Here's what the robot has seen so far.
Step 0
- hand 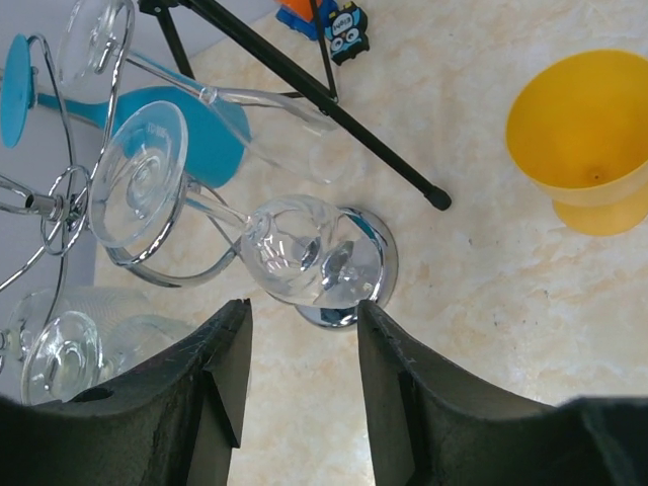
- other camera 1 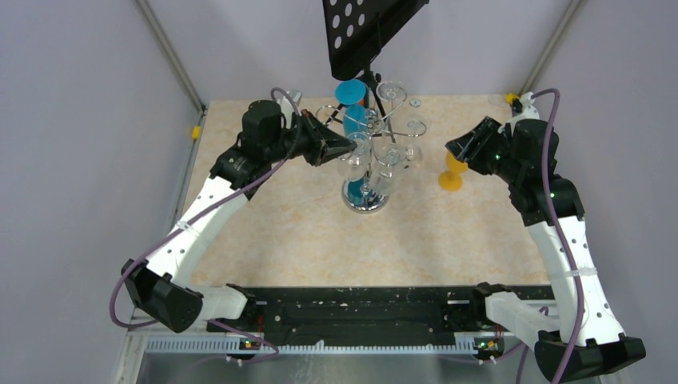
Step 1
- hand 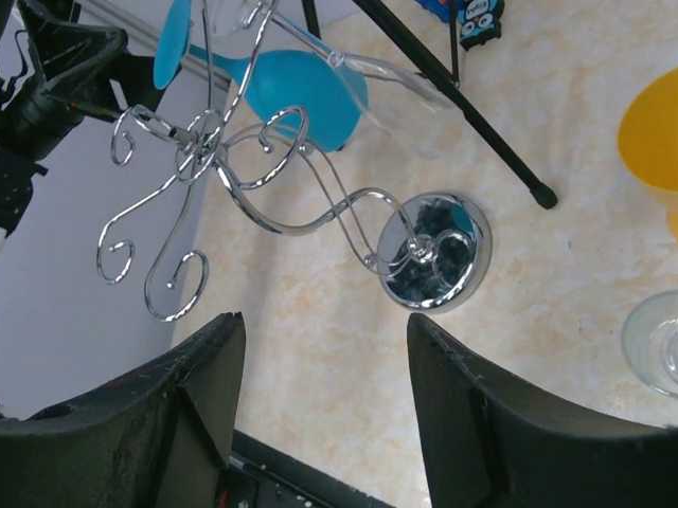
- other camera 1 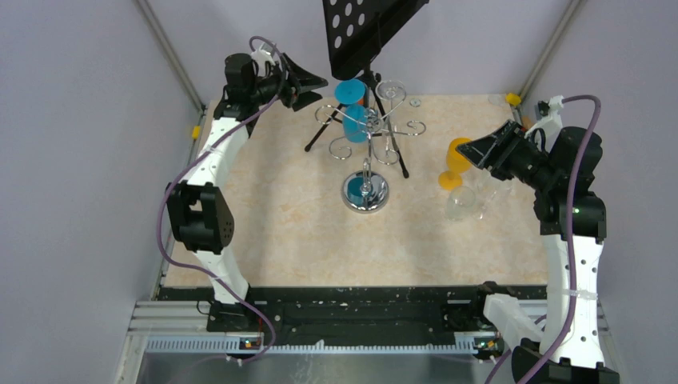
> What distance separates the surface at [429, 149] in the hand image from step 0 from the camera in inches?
Approximately 19.0 inches
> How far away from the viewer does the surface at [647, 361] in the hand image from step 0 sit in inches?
Approximately 13.6 inches
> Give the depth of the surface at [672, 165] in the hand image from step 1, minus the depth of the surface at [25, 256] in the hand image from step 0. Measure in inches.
-18.8 inches
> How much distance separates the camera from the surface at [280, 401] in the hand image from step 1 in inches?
Approximately 26.1 inches
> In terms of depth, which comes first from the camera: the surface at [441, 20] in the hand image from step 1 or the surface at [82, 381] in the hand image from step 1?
The surface at [441, 20] in the hand image from step 1
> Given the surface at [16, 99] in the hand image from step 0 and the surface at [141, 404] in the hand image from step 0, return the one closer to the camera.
The surface at [141, 404] in the hand image from step 0
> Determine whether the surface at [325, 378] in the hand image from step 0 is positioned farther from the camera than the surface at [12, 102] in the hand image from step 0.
Yes
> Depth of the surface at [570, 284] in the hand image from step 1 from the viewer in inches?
Approximately 17.2 inches
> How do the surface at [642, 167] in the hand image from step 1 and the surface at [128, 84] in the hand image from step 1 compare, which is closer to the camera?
The surface at [642, 167] in the hand image from step 1
